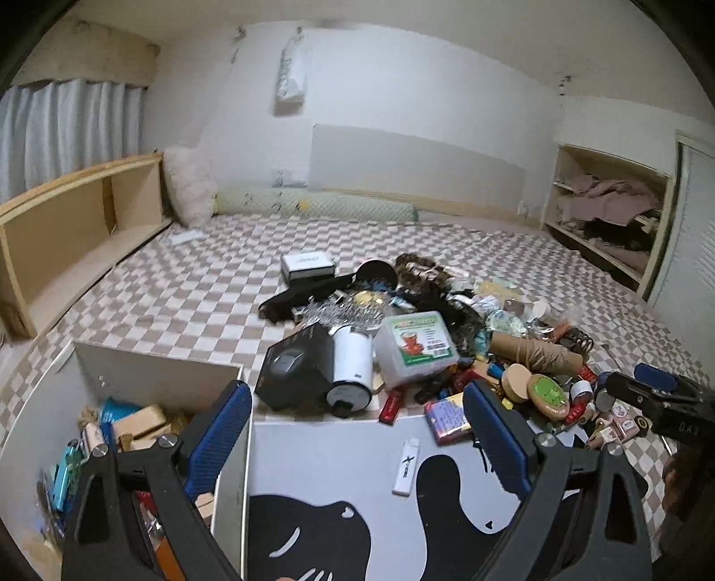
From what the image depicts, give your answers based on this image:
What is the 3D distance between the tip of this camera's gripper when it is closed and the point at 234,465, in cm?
15.9

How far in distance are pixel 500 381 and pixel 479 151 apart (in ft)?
4.053

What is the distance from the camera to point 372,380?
36.6 cm

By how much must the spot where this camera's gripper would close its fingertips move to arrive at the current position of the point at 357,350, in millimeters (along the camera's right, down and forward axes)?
(4, 27, 257)

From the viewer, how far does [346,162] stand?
3.681ft

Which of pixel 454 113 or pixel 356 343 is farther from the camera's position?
pixel 454 113

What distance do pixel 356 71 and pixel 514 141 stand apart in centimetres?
89.0

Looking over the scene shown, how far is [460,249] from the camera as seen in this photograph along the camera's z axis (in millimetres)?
945

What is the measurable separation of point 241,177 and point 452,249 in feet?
3.189

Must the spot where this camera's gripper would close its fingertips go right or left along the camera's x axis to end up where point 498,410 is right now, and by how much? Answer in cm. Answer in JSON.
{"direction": "right", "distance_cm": 5.2}

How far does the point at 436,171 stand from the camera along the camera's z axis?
1.183 meters

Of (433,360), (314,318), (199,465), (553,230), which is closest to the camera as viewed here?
(199,465)

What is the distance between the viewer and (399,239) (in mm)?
984

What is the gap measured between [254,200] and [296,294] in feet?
2.424

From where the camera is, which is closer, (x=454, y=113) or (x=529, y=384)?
(x=529, y=384)

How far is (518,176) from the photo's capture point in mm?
1213

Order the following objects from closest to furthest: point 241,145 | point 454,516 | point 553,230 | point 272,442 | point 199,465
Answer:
point 199,465, point 454,516, point 272,442, point 241,145, point 553,230

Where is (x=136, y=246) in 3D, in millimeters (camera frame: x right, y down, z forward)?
(-711, -198, 671)

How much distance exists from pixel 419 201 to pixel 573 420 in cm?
117.6

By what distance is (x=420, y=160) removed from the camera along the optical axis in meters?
1.145

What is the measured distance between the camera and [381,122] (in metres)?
1.030

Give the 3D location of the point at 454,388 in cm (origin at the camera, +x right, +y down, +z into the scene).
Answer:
(15.5, 12.6, 39.5)

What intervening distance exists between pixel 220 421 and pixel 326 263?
0.577 metres

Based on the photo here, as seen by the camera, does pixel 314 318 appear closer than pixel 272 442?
No

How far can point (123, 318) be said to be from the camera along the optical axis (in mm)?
420

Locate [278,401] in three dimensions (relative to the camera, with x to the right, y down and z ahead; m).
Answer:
(-0.101, 0.124, 0.337)

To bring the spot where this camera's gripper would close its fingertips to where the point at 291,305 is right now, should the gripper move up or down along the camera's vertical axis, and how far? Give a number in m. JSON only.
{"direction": "up", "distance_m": 0.038}
